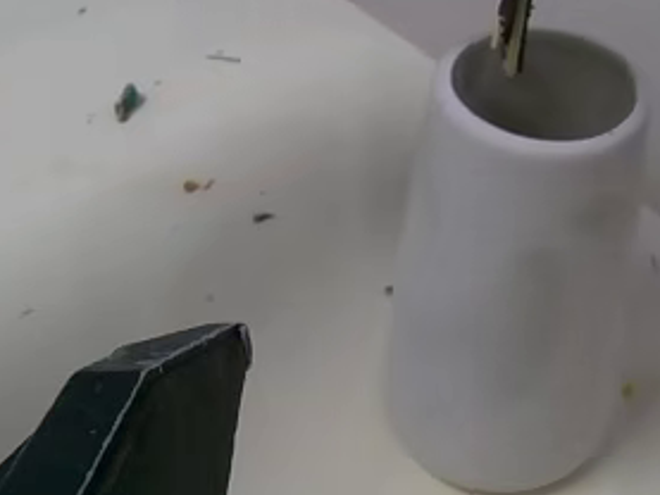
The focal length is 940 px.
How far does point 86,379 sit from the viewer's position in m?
0.079

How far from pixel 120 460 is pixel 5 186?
374mm

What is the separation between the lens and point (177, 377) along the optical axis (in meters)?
0.084

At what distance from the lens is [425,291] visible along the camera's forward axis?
0.953 feet

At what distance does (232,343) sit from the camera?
103 millimetres

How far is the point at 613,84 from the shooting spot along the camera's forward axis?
0.258 metres

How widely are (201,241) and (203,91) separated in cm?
10.5

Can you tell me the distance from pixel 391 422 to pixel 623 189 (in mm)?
126

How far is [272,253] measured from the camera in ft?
1.297

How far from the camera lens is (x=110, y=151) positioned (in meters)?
0.441

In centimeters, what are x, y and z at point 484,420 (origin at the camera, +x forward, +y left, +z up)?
(30.0, -5.1, -5.6)

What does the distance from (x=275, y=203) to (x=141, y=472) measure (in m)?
0.345

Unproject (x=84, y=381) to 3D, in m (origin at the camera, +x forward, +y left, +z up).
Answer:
(0.079, 0.019, -0.011)

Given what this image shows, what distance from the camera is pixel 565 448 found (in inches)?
12.16

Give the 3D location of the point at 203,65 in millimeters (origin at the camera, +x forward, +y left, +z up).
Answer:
(491, 62, 93)

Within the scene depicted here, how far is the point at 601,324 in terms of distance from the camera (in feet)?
0.944

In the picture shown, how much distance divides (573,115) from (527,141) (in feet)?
0.108
